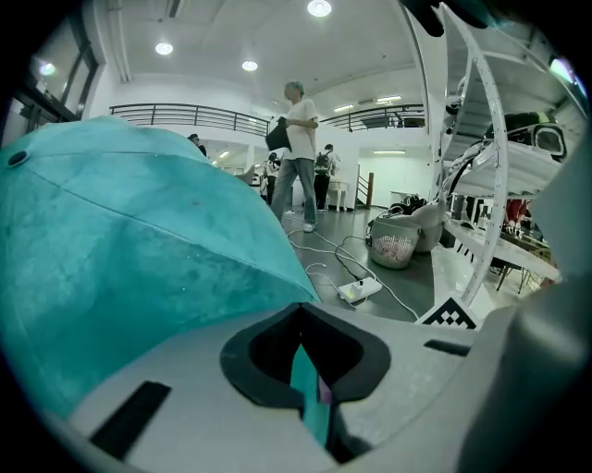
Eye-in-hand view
Question: Seen from the camera, which is farther off, pixel (340, 203) or pixel (388, 223)?
Answer: pixel (340, 203)

Question: What's the length of the vector from pixel (354, 175) to pixel (304, 246)?
Answer: approximately 316 cm

Question: Which has the lower depth value, pixel (354, 178) or pixel (385, 169)?
Answer: pixel (354, 178)

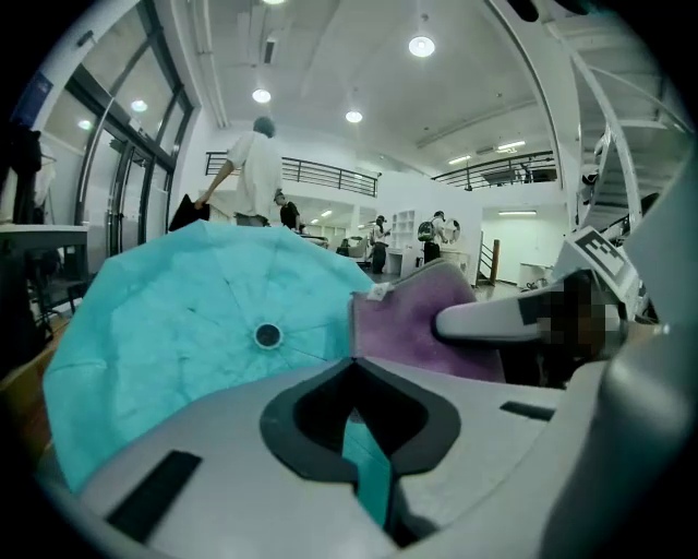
Question: Seen from the camera, which is farther off, pixel (409, 145) or pixel (423, 337)?
Answer: pixel (409, 145)

Question: What's the length of the vector from pixel (406, 235) to pixel (423, 337)?
Answer: approximately 500 cm

Question: Which has the lower depth value, pixel (406, 235) or pixel (340, 161)?
Answer: pixel (406, 235)

